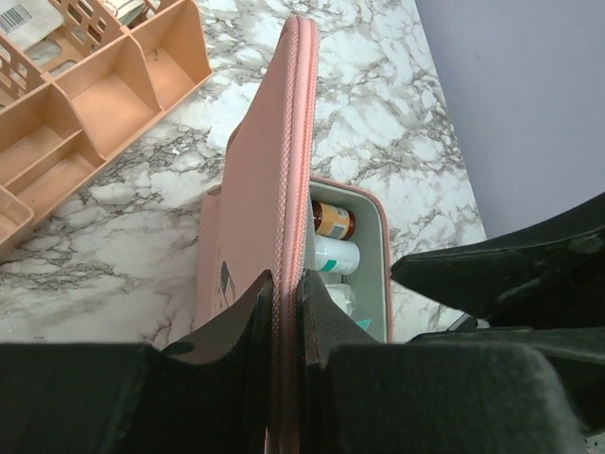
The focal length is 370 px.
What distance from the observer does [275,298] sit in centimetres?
12.3

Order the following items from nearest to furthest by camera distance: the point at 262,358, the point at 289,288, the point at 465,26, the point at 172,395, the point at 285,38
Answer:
the point at 172,395
the point at 262,358
the point at 289,288
the point at 285,38
the point at 465,26

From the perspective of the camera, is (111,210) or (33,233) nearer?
(33,233)

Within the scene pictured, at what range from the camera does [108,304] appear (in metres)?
0.349

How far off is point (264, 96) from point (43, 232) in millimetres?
272

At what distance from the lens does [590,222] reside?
169 millimetres

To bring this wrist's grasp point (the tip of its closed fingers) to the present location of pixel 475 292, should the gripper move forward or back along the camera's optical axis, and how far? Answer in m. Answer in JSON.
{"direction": "forward", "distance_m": 0.040}

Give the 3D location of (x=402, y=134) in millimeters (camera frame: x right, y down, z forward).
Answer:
(180, -182, 693)

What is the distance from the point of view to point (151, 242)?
15.04 inches

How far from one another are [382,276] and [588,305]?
9.07 inches

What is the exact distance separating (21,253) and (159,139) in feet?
0.562

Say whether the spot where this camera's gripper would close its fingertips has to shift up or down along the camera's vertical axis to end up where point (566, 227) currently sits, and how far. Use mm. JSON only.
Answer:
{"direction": "up", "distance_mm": 21}

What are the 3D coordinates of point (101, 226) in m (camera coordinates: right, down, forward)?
(-0.197, -0.005, 0.355)

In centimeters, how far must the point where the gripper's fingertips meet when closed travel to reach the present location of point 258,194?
3.9

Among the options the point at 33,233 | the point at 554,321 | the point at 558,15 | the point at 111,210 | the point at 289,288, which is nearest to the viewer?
the point at 289,288

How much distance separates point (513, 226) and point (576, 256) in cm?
72.8

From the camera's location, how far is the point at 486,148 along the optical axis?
2.666ft

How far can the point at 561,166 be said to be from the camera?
2.381 ft

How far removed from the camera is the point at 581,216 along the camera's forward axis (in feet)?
0.573

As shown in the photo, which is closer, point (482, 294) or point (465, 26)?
point (482, 294)

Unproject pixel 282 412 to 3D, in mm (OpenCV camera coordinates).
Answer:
(-7, 56, 114)

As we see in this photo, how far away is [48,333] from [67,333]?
0.046ft

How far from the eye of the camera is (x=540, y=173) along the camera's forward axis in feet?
2.473

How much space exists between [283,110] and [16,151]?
29.8 cm

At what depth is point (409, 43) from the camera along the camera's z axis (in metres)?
0.762

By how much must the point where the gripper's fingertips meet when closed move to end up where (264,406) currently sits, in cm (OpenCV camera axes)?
(-0.4, 2.9, -4.9)

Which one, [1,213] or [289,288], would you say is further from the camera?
[1,213]
